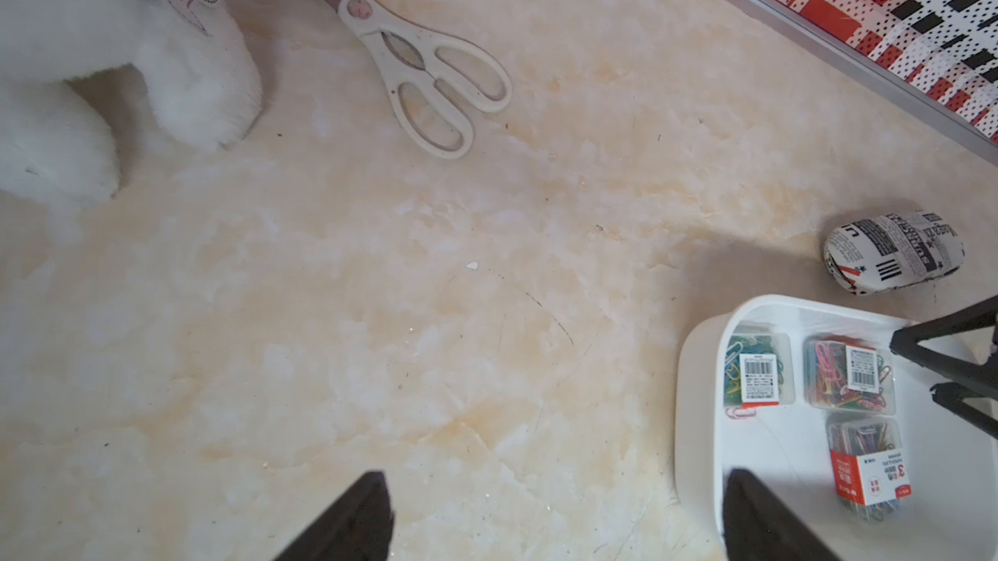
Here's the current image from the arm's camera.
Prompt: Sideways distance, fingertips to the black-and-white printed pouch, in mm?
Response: 287 mm to the right

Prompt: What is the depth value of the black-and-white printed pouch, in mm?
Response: 360 mm

